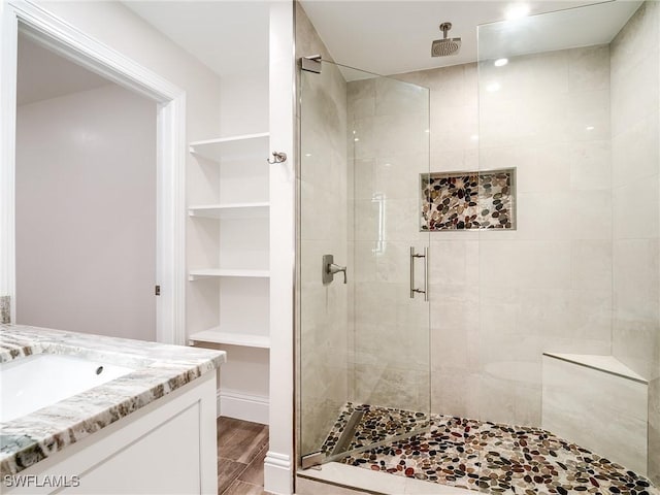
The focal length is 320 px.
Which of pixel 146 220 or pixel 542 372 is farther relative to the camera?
pixel 146 220

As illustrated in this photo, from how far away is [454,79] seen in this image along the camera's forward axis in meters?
2.27

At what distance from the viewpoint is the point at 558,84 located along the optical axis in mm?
1768

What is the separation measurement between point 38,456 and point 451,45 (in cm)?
232

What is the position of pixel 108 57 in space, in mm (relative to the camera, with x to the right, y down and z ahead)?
(-1141, -981, 1660)

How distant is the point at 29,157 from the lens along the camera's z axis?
2.97 meters

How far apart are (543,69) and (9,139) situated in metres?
2.58

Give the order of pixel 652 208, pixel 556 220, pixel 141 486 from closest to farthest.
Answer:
pixel 141 486 < pixel 652 208 < pixel 556 220

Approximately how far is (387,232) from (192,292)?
136 cm

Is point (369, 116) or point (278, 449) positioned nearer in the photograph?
point (278, 449)

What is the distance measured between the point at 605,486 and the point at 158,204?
2834 millimetres

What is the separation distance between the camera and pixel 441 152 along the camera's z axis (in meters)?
2.29

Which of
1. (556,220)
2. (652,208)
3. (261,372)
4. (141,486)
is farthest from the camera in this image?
(261,372)

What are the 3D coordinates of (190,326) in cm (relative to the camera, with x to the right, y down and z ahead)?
(-94, 53, 216)

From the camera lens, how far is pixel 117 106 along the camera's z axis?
103 inches

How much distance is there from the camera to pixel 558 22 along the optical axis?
1.71m

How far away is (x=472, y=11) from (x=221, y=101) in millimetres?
1762

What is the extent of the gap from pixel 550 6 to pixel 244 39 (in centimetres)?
172

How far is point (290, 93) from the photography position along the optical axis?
63.1 inches

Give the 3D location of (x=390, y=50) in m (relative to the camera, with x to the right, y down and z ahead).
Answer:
(0.39, -1.28, 2.09)

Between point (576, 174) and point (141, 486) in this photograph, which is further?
point (576, 174)

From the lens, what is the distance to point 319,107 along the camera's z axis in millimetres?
1771

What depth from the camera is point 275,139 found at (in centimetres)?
163
